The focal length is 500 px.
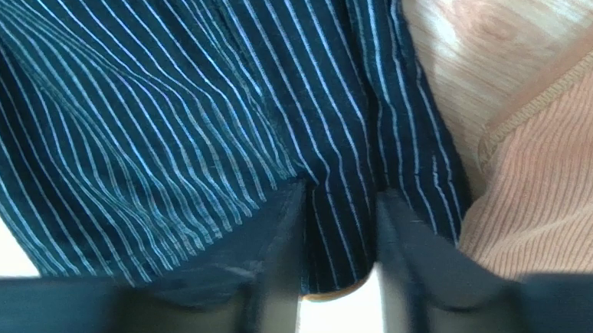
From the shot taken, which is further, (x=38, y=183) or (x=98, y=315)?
(x=38, y=183)

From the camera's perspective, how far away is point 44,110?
18.6cm

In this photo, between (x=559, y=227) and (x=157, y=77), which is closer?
(x=559, y=227)

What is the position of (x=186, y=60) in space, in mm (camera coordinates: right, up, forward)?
(-34, 33, 155)

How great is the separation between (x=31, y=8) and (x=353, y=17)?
0.101 m

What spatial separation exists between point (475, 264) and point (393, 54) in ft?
0.218

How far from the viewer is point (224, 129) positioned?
16.3cm

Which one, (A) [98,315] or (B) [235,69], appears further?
(B) [235,69]

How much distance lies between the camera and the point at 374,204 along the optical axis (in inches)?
5.64

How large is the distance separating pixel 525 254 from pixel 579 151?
33mm

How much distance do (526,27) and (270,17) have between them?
0.224ft

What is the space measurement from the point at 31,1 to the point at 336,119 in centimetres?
10.0

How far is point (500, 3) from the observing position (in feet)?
0.405

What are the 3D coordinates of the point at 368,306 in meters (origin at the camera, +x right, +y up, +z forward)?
(0.028, -0.052, 0.186)

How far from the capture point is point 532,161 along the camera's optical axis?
4.88 inches

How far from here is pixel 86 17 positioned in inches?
6.03

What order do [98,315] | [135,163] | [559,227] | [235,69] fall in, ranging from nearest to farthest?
[98,315] < [559,227] < [235,69] < [135,163]

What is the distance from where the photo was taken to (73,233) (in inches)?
7.77

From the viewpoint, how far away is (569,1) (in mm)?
117

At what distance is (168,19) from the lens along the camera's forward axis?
0.151m

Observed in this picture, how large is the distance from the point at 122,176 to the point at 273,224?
0.319ft

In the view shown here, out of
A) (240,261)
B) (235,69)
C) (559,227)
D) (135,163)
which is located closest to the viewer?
(240,261)

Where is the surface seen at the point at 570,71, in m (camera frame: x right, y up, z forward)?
(0.070, 0.024, 0.118)
